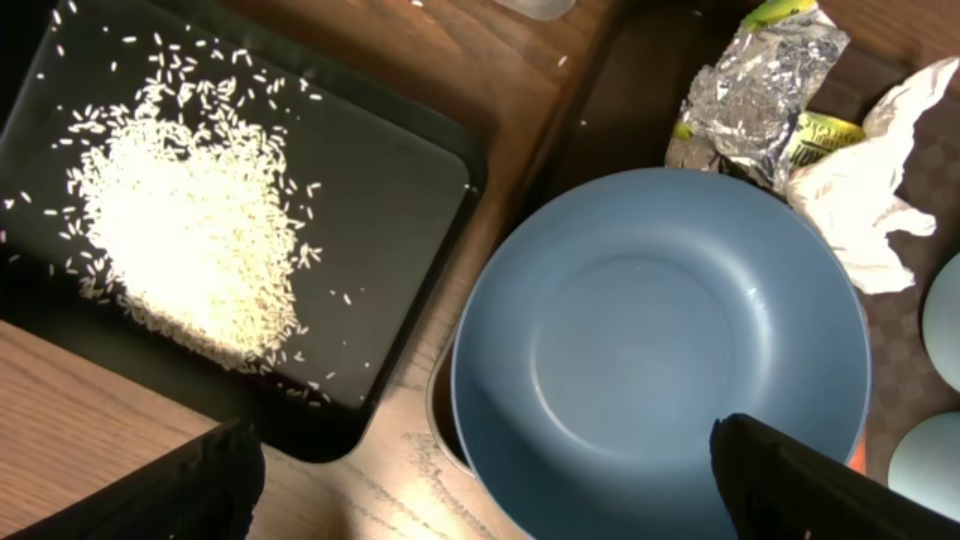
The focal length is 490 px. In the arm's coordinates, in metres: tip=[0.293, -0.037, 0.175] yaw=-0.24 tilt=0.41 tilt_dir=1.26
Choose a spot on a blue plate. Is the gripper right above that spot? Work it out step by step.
Blue plate: pixel (665, 315)
Going straight down, the gripper lands at: (474, 326)
Gap right in the picture ≈ 0.109 m
Gap up in the picture ≈ 0.001 m
Picture right, in the arm's axes = (cos(yaw), sin(yaw)) = (cos(-0.24), sin(-0.24)) = (0.971, -0.238)
Picture up, in the arm's axes = (-sin(yaw), cos(yaw)) = (0.238, 0.971)
Move = gap right * picture right + gap up * picture up = 0.109 * (0.971, -0.238) + 0.001 * (0.238, 0.971) = (0.106, -0.025) m
Goal = tip + move = (0.293, -0.037) + (0.106, -0.025) = (0.399, -0.062) m
Distance to move = sqrt(0.106^2 + (-0.025)^2) = 0.109 m
Lined up (within 0.02 m)? 0.109 >= 0.02, so no
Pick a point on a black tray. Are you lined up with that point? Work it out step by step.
Black tray: pixel (392, 156)
Going straight down, the gripper lands at: (474, 326)
Gap right in the picture ≈ -0.047 m
Gap up in the picture ≈ 0.089 m
Picture right, in the arm's axes = (cos(yaw), sin(yaw)) = (cos(-0.24), sin(-0.24)) = (0.971, -0.238)
Picture up, in the arm's axes = (-sin(yaw), cos(yaw)) = (0.238, 0.971)
Move = gap right * picture right + gap up * picture up = -0.047 * (0.971, -0.238) + 0.089 * (0.238, 0.971) = (-0.024, 0.098) m
Goal = tip + move = (0.293, -0.037) + (-0.024, 0.098) = (0.269, 0.061) m
Distance to move = sqrt((-0.024)^2 + 0.098^2) = 0.101 m
Lined up (within 0.02 m)? 0.101 >= 0.02, so no
